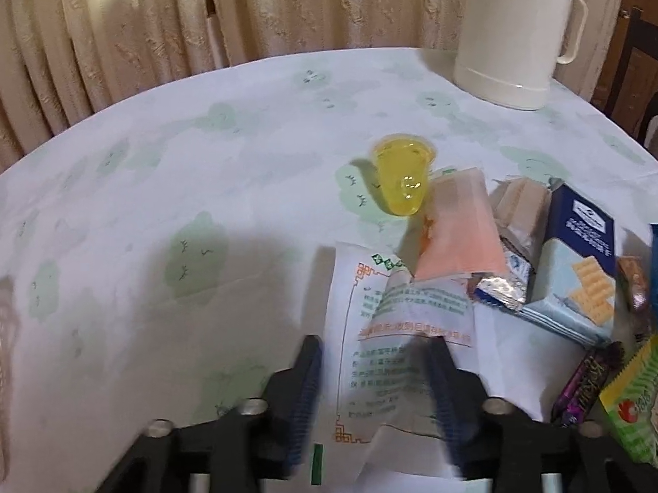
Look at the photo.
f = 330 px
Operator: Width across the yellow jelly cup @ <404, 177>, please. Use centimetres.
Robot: Roughly 3.5 cm
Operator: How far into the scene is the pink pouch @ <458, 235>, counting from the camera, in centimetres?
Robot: Roughly 16.7 cm
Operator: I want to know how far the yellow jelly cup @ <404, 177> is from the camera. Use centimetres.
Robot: Roughly 19.9 cm
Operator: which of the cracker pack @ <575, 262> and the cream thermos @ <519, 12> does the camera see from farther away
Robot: The cream thermos
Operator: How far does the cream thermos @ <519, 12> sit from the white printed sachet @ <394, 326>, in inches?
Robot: Roughly 13.0 in
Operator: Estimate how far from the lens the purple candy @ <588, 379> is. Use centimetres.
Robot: Roughly 12.9 cm
